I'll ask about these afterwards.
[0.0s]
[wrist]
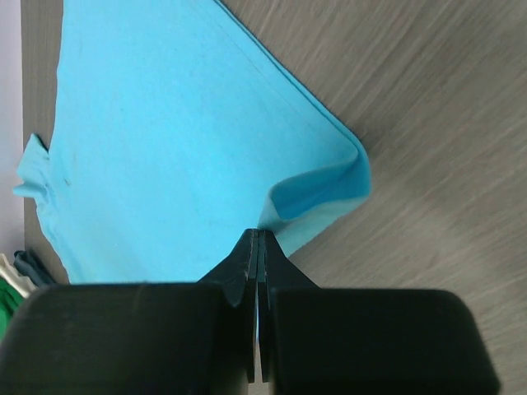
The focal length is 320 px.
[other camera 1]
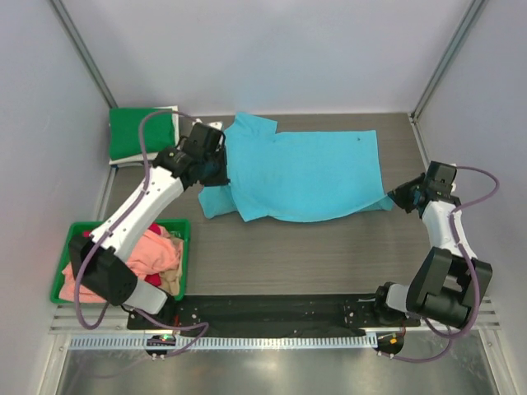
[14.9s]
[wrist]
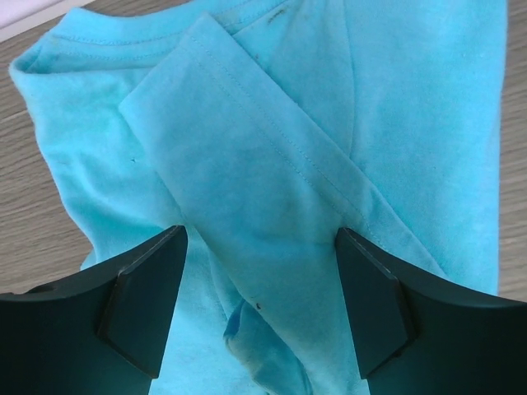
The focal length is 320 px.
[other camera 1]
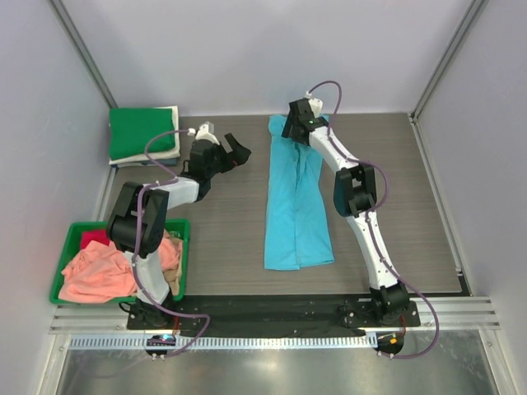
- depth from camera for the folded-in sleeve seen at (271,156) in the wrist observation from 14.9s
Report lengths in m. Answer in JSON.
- {"answer_m": 0.143}
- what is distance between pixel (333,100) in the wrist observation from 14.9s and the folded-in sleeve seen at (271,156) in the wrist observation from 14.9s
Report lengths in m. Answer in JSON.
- {"answer_m": 0.036}
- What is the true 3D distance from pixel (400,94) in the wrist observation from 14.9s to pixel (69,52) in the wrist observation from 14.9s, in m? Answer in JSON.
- {"answer_m": 0.158}
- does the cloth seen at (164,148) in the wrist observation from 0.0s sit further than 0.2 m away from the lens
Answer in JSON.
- {"answer": true}
